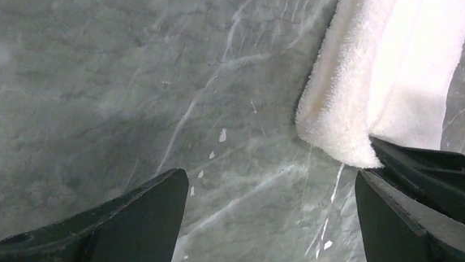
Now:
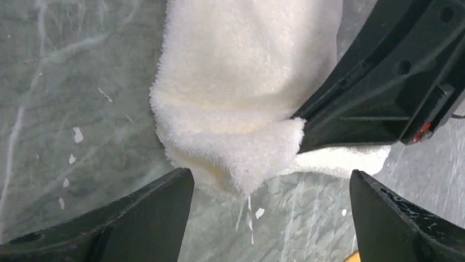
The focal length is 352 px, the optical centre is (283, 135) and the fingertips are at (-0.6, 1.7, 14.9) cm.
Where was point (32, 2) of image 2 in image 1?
[232, 15]
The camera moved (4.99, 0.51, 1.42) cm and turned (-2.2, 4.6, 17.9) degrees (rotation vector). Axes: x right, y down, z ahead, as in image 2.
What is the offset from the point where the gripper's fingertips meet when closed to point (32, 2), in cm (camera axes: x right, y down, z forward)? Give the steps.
Match in image 1: (232, 15)
Lens distortion: small
Without the rotation = (232, 15) rotated by (2.2, -4.6, -17.9) degrees = (164, 24)
Disparity in x = 164 - 32 = 132 px
Pixels from centre = 164 - 283 = -119 px
Depth = (focal length * move right - pixels from centre * move ahead) / disparity = (352 * 4.99 - (-119) * 1.42) / 132 = (1756.48 - (-168.98)) / 132 = 1925.46 / 132 = 14.6 cm
Right of the camera ~ -10.6 cm
Down from the camera ~ -5.6 cm
From the fingertips = (right, down, depth) - fingertips = (-10.6, -5.6, 14.6) - (-0.6, 1.7, 14.9) = (-10.0, -7.3, -0.3) cm
If I closed now, would that point be between the fingertips? no
